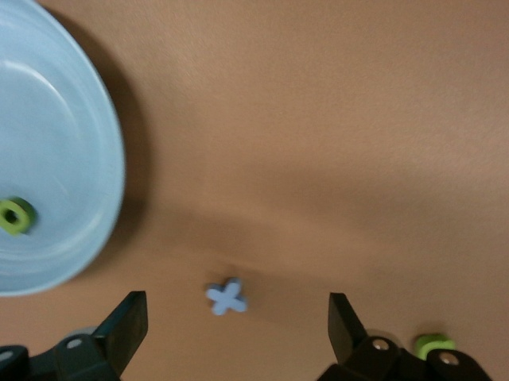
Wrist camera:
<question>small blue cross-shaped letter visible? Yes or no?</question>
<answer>Yes.</answer>
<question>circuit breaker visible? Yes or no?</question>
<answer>No.</answer>
